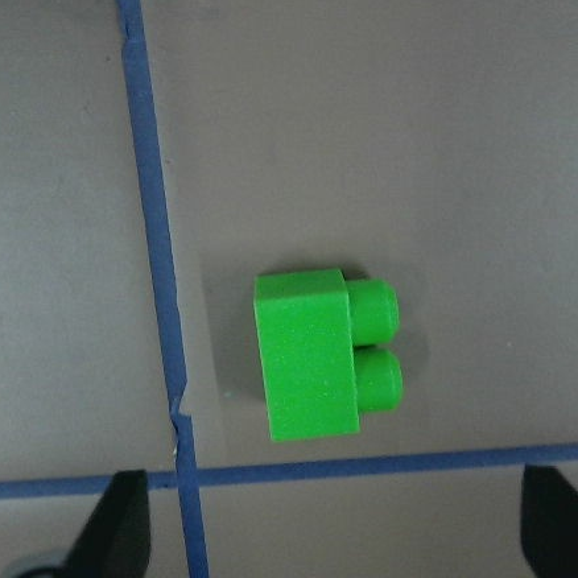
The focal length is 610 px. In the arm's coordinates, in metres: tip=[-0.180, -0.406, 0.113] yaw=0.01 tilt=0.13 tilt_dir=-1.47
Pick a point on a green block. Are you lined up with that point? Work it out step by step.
Green block: at (320, 321)
Going straight down, the gripper lands at: (313, 353)
Gap right in the picture ≈ 0.003 m
Gap up in the picture ≈ 0.014 m
Picture right, in the arm's axes = (cos(yaw), sin(yaw)) = (cos(0.01), sin(0.01)) = (1.000, 0.010)
Picture up, in the arm's axes = (-sin(yaw), cos(yaw)) = (-0.010, 1.000)
Move = gap right × picture right + gap up × picture up = 0.003 × (1.000, 0.010) + 0.014 × (-0.010, 1.000) = (0.003, 0.014) m
Target = tip + move = (-0.180, -0.406) + (0.003, 0.014) = (-0.177, -0.392) m
Distance to move = √(0.003² + 0.014²) = 0.014 m
Lined up (within 0.02 m)? 0.014 < 0.02, so yes
